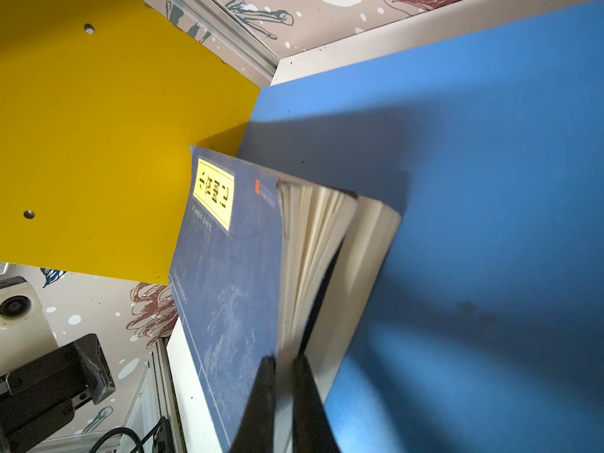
- So how far away from us is pixel (489, 339) in this picture?
- 7.8 cm
- From this vantage point, how far off is pixel (62, 38)?
- 15.5 cm
- Which would the camera see as farther away: pixel (141, 349) or pixel (573, 409)?
- pixel (141, 349)
- Which is closer: pixel (295, 26), pixel (118, 155)?
- pixel (118, 155)
